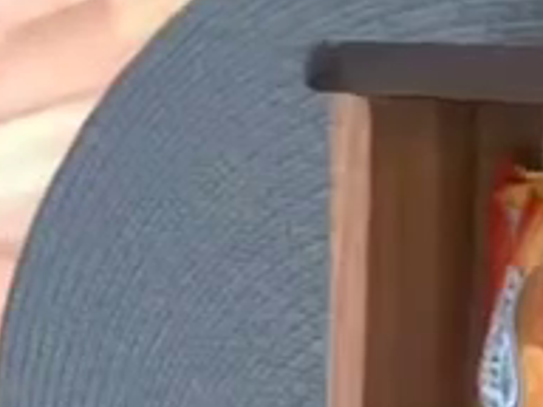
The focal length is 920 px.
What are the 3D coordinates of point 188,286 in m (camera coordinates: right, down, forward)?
(-0.021, 0.022, 0.254)

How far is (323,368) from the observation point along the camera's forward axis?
0.744 feet

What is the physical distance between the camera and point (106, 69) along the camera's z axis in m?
0.269

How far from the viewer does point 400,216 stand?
0.161m

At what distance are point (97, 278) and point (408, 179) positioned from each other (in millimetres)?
138

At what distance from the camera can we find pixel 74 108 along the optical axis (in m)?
0.279

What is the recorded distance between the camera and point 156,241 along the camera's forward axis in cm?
26.0

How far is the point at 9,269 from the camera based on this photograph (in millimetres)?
304

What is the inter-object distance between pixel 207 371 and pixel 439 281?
0.100 meters

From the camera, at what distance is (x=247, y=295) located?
24.1 centimetres

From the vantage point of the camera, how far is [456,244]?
0.171 metres

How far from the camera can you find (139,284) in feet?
0.870

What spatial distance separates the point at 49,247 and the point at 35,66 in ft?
0.167

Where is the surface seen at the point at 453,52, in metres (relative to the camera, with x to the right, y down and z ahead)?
(0.025, -0.021, 0.128)

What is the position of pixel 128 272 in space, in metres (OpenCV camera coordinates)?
(-0.037, 0.020, 0.268)

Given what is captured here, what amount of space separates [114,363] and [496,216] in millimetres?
153
